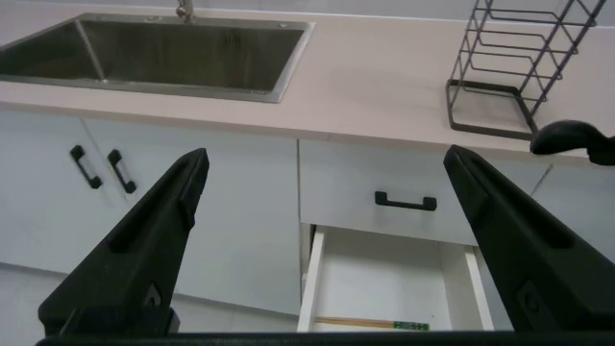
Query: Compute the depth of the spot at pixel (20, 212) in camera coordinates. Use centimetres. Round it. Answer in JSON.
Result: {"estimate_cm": 81}
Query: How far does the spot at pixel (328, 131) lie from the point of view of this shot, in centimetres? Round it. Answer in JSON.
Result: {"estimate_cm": 47}
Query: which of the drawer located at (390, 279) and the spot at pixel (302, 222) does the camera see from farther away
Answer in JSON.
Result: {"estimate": "drawer located at (390, 279)"}
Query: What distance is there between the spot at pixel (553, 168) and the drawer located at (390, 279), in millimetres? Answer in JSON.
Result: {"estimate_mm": 412}
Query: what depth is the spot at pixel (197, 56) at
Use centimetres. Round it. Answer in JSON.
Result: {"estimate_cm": 90}
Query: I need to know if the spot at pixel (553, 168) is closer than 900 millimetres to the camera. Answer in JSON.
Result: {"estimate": true}
